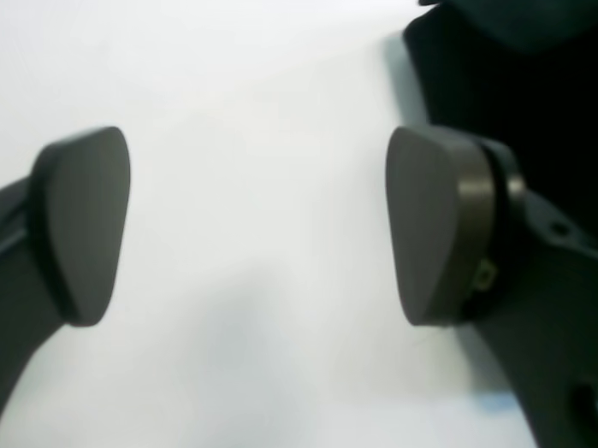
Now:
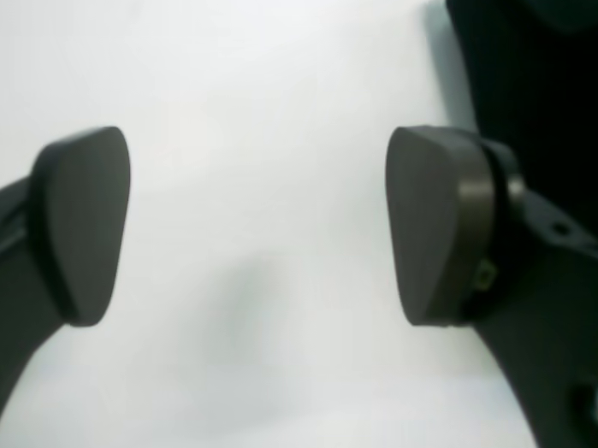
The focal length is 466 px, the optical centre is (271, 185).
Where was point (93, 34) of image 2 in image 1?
[67, 72]
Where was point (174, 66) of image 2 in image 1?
[147, 101]
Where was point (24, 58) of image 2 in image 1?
[0, 97]
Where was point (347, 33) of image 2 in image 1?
[313, 66]
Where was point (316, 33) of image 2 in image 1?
[283, 66]
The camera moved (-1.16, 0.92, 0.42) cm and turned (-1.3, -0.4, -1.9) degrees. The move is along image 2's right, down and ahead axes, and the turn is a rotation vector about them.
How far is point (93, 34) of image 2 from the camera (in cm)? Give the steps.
In image 1: (67, 72)
Lens distortion: small
With the camera's turn undone = (67, 72) rotated by (1.3, 0.4, 1.9) degrees = (74, 54)
Shift in y = 54 - 34 = 20 px
Pixels from centre = 54 - 185 = -131 px
Depth = (focal length * move down - pixels from centre * move ahead) / shift = (466 * 0.92 - (-131) * 0.42) / 20 = (428.72 - (-55.02)) / 20 = 483.74 / 20 = 24.2 cm
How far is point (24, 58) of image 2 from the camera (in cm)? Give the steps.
In image 1: (0, 97)
Lens distortion: small
With the camera's turn undone = (0, 97) rotated by (1.3, 0.4, 1.9) degrees = (6, 77)
Shift in y = 77 - 58 = 19 px
Pixels from centre = 77 - 185 = -108 px
Depth = (focal length * move down - pixels from centre * move ahead) / shift = (466 * 0.92 - (-108) * 0.42) / 19 = (428.72 - (-45.36)) / 19 = 474.08 / 19 = 25.0 cm
